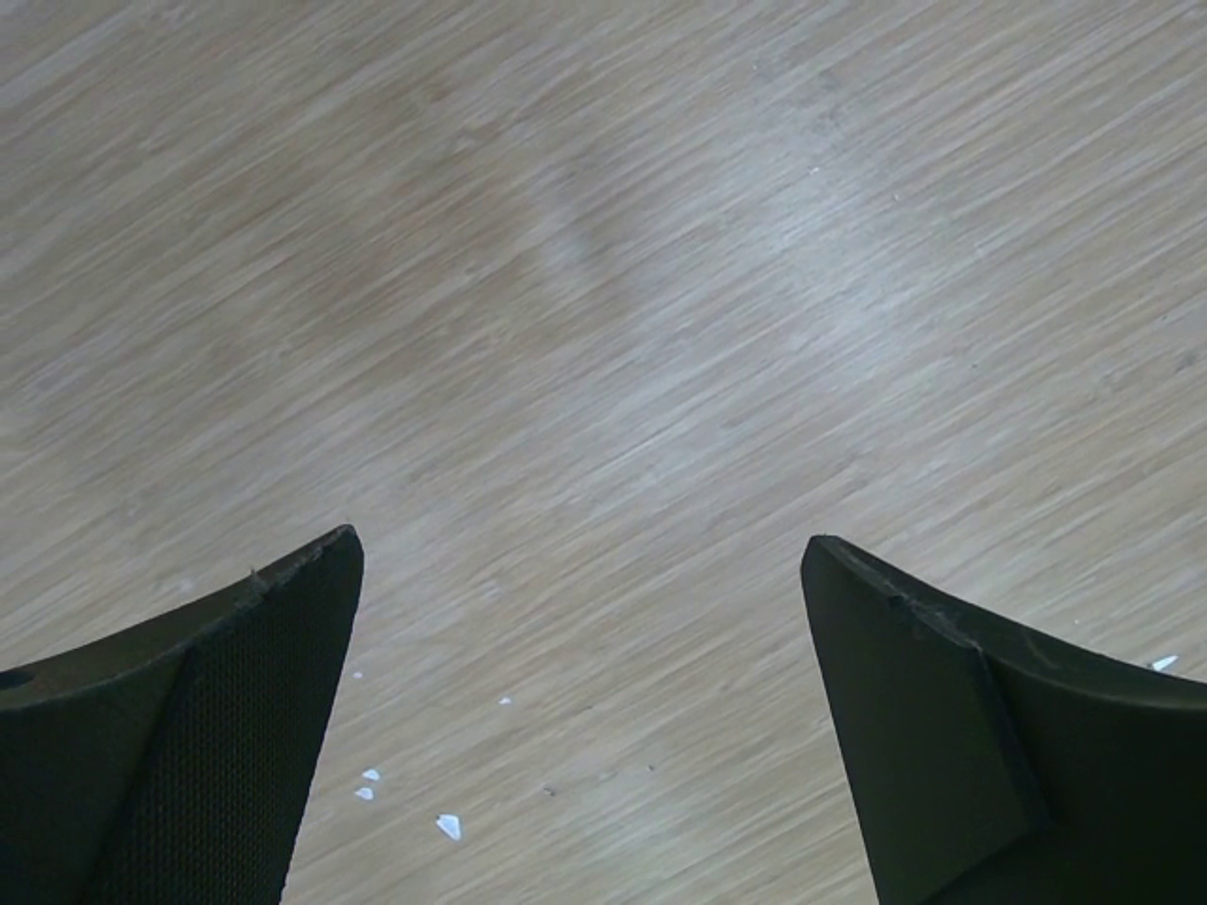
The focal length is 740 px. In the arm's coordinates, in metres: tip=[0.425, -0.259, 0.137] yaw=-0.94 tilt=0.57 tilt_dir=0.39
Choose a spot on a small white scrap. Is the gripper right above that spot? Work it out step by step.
Small white scrap: pixel (449, 824)
Going straight down, the gripper lands at: (541, 400)
Offset right in the picture ≈ -0.046 m
Offset up in the picture ≈ -0.195 m
Picture right, in the arm's axes = (cos(yaw), sin(yaw)) = (cos(-0.94), sin(-0.94)) = (0.590, -0.808)
Picture up, in the arm's axes = (-sin(yaw), cos(yaw)) = (0.808, 0.590)
Move = offset right · picture right + offset up · picture up = -0.046 · (0.590, -0.808) + (-0.195) · (0.808, 0.590) = (-0.185, -0.078) m
Target = tip + move = (0.425, -0.259) + (-0.185, -0.078) = (0.240, -0.337) m
Distance to move = √((-0.185)² + (-0.078)²) = 0.201 m
Lined up (within 0.02 m)? 0.201 ≥ 0.02, so no
